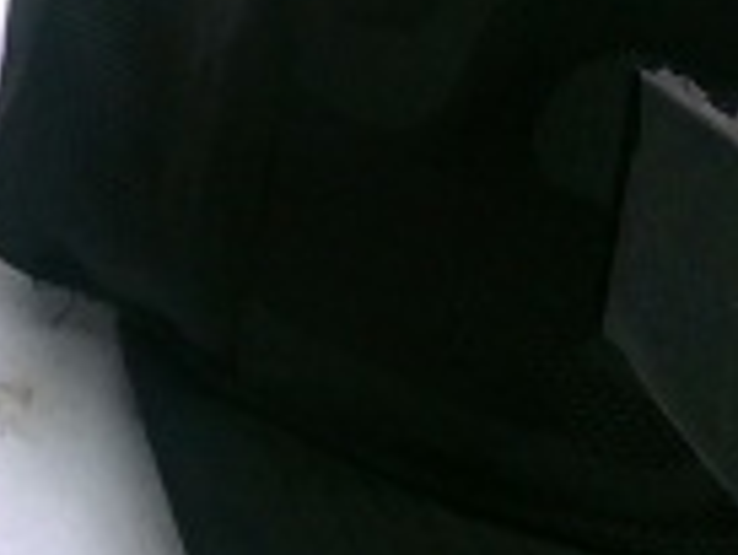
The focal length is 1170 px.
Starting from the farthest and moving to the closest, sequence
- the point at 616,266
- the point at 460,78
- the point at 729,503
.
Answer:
1. the point at 729,503
2. the point at 460,78
3. the point at 616,266

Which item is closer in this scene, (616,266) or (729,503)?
(616,266)

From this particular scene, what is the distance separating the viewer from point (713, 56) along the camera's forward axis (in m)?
0.146

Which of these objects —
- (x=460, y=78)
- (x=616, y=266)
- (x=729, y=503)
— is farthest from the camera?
(x=729, y=503)

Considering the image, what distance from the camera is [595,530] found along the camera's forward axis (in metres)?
0.184

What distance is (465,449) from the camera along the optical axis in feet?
0.588

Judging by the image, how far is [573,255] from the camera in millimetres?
162

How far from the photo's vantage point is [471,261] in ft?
0.544

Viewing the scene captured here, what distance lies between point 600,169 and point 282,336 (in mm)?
52

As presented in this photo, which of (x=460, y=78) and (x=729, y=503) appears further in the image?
(x=729, y=503)

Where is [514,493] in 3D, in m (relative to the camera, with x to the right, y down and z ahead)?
(0.020, 0.030, 0.182)

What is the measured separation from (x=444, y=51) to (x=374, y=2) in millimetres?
11

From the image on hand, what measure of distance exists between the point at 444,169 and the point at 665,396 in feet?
0.186

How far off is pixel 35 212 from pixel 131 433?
1.55 inches

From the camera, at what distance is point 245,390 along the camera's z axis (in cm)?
18.4

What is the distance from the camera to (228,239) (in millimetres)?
172

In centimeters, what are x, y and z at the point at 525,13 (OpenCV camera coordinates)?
(1.9, -3.3, 15.2)

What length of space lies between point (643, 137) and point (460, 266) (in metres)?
0.051

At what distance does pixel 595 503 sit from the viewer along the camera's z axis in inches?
7.14

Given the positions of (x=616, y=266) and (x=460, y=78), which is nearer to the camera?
(x=616, y=266)

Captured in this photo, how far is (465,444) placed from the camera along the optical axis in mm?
179

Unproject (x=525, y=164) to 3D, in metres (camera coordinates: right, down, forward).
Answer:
(0.020, -0.015, 0.159)
